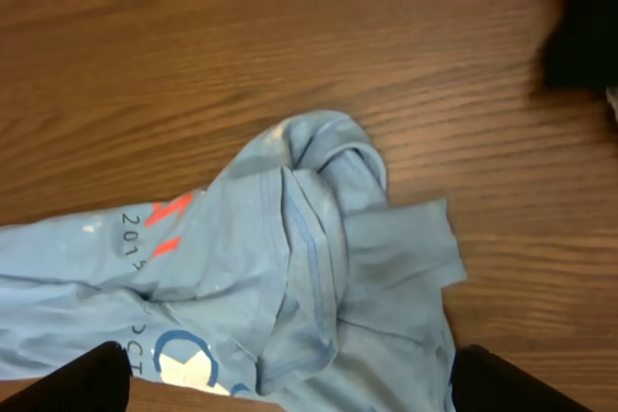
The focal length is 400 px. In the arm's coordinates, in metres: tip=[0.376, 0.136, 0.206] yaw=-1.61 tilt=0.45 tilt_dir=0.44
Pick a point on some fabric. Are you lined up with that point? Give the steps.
Fabric: at (261, 283)
Where the gripper would land: (349, 260)
Gap right in the image ≈ -0.060 m
Gap up in the image ≈ -0.017 m
Image right, in the arm's axes = (cos(yaw), sin(yaw)) = (cos(-1.61), sin(-1.61)) = (-0.039, -0.999)
Image up, in the arm's axes = (-sin(yaw), cos(yaw)) = (0.999, -0.039)
Move = gap right × image right + gap up × image up = -0.060 × (-0.039, -0.999) + (-0.017) × (0.999, -0.039) = (-0.015, 0.061) m
Goal = tip + move = (0.376, 0.136) + (-0.015, 0.061) = (0.361, 0.197) m
Distance to move = √((-0.015)² + 0.061²) = 0.063 m
Lined up (within 0.02 m)? 0.063 ≥ 0.02, so no
